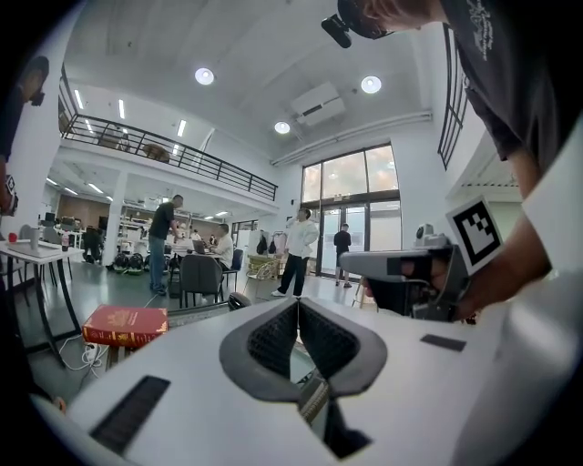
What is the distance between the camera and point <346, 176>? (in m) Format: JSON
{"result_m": 4.25}
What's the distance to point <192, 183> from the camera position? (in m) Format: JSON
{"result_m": 3.19}
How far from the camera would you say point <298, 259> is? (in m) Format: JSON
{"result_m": 2.35}
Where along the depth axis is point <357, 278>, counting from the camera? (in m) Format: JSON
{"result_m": 3.69}
